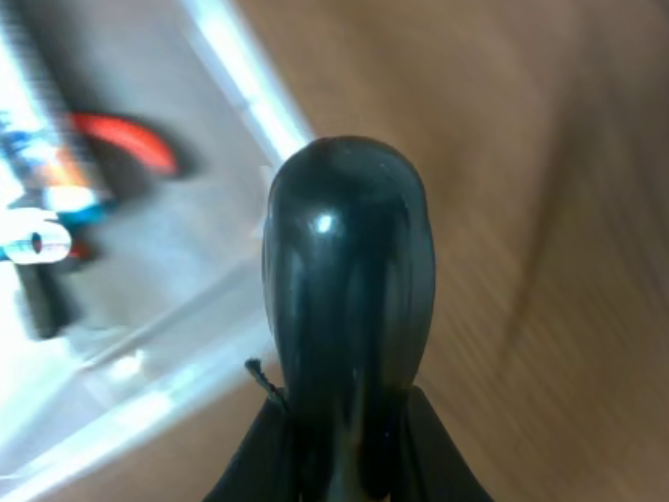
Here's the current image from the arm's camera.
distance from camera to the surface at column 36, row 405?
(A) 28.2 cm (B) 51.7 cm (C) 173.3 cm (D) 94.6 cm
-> A
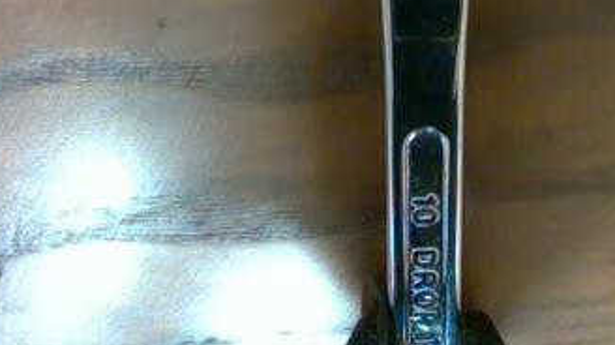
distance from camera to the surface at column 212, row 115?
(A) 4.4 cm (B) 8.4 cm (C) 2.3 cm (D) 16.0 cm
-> B
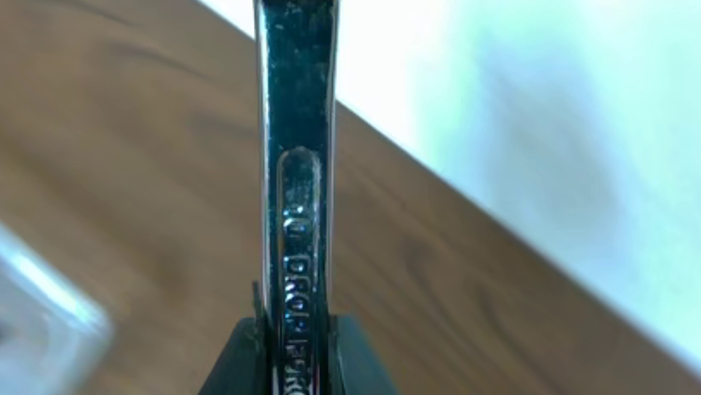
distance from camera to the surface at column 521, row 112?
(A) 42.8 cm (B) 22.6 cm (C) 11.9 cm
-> A
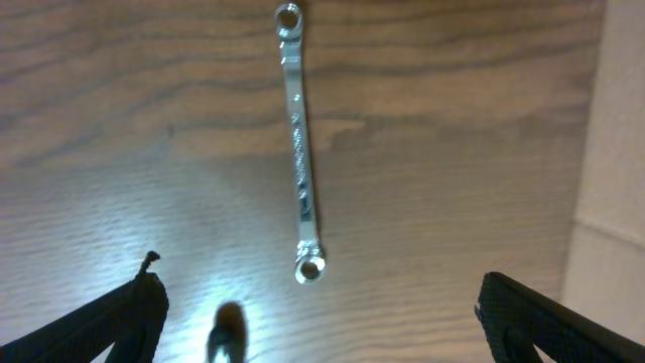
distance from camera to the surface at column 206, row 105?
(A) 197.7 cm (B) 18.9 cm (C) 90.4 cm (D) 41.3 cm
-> B
